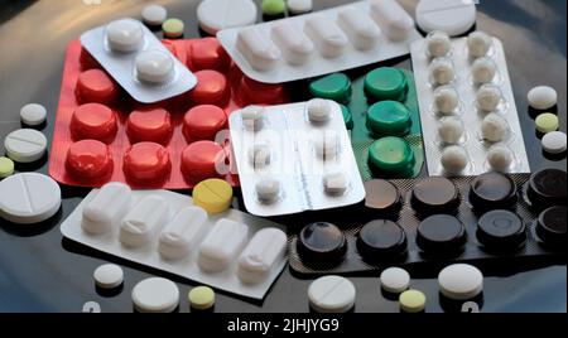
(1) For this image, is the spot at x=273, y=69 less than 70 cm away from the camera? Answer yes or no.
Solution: No.
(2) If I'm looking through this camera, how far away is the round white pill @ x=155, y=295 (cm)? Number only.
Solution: 79.9
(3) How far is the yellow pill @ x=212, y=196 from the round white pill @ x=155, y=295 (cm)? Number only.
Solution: 5.5
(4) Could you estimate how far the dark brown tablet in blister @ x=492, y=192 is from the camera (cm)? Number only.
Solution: 82.7
